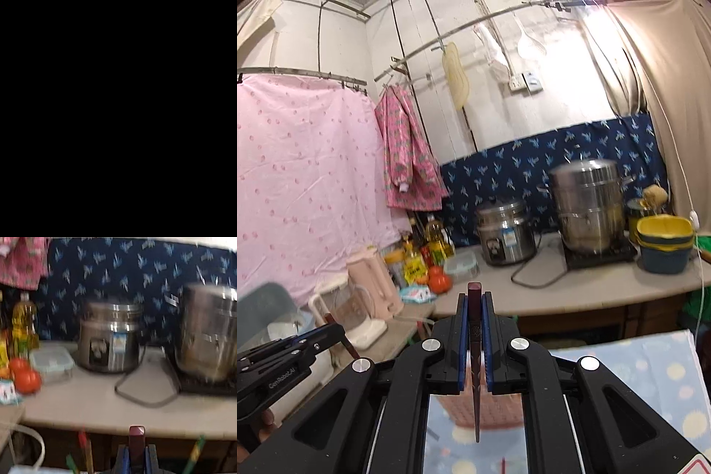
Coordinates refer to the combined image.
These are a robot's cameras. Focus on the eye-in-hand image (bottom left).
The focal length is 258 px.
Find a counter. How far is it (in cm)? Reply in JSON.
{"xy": [94, 407], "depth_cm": 75.5}
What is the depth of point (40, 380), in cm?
78.7
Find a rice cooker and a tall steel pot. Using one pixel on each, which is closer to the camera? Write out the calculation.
Rice cooker: at (109, 342), depth ≈ 88.7 cm
Tall steel pot: at (214, 335), depth ≈ 79.8 cm
Compare the depths: 79.8 < 88.7
Closer to the camera: tall steel pot
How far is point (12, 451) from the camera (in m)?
0.697
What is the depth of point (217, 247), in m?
0.996
